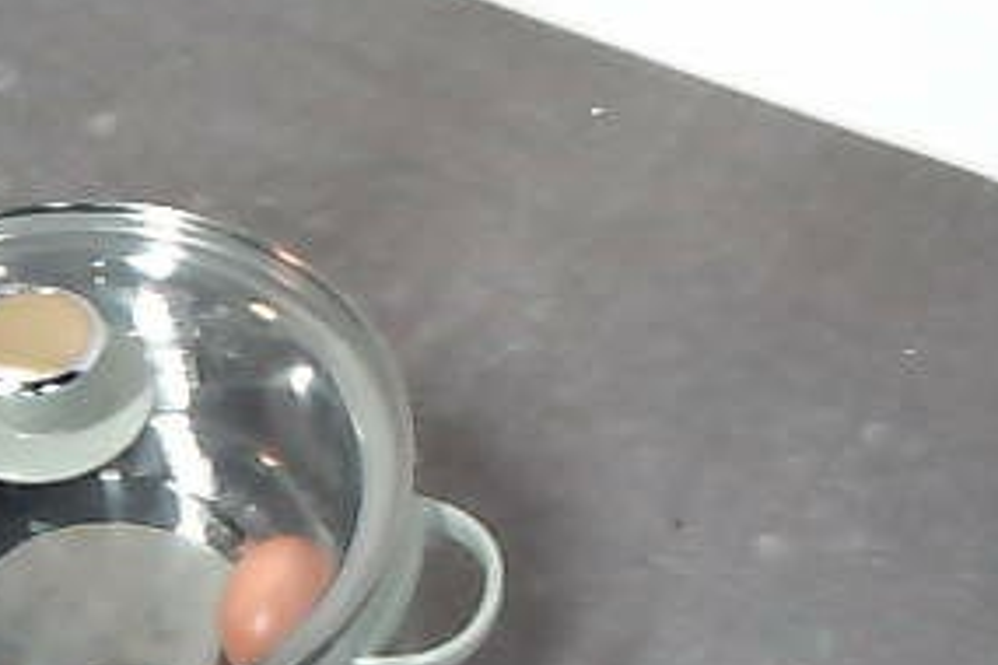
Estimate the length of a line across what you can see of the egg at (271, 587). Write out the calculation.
True size ≈ 4.9 cm
Edge pixels: (225, 650), (307, 541)
Size in the image = sqrt((307 - 225)^2 + (650 - 541)^2) = 136 px
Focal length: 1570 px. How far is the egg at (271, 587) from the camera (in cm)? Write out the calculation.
Distance = focal length * true size / size in the image = 1570 * 4.9 / 136 = 56.6 cm
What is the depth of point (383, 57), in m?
0.856
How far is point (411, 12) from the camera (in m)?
0.880
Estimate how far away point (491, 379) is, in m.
0.722
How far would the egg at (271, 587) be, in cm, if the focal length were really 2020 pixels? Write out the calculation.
Distance = focal length * true size / size in the image = 2020 * 4.9 / 136 = 72.8 cm
